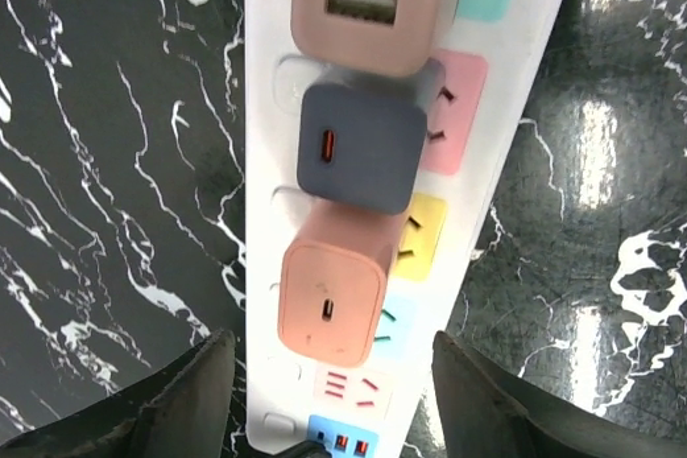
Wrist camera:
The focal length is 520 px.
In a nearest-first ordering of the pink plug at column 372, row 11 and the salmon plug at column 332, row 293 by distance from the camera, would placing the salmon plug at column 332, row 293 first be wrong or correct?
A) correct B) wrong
B

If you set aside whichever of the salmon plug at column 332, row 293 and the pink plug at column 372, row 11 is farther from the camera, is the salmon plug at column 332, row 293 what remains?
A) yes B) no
B

